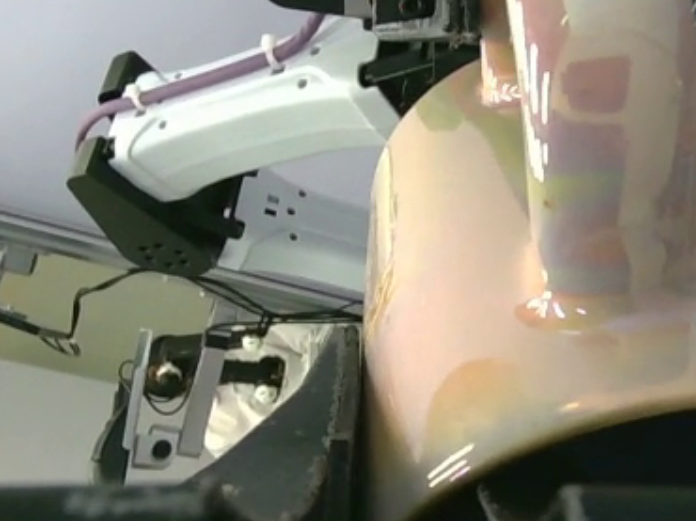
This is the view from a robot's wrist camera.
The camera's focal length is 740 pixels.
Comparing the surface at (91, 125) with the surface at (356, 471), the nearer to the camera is the surface at (356, 471).
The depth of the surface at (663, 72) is eight centimetres.
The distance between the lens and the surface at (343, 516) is eight centimetres.
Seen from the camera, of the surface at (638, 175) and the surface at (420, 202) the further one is the surface at (420, 202).
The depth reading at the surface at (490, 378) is nine centimetres.
